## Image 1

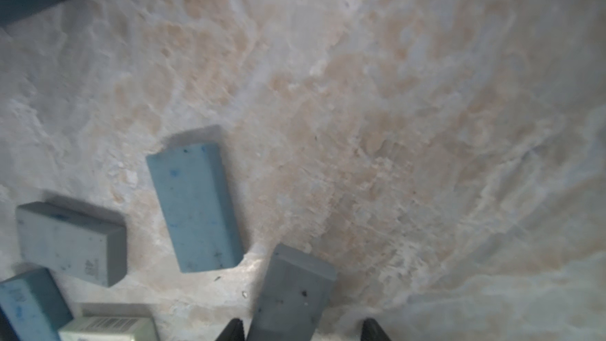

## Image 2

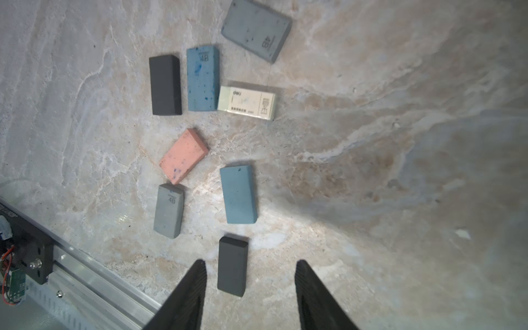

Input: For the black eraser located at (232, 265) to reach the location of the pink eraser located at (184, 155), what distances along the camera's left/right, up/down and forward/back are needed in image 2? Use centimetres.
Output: 4.1 cm to the left, 8.9 cm up and 0.0 cm back
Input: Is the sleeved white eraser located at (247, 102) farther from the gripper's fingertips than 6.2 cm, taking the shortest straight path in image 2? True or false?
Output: True
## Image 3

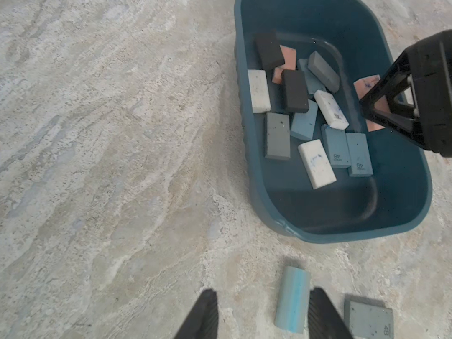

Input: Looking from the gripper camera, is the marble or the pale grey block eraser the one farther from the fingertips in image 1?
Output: The pale grey block eraser
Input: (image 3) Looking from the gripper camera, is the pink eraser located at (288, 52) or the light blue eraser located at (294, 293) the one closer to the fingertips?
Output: The light blue eraser
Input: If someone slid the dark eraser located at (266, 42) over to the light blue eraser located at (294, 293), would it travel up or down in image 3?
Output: Down
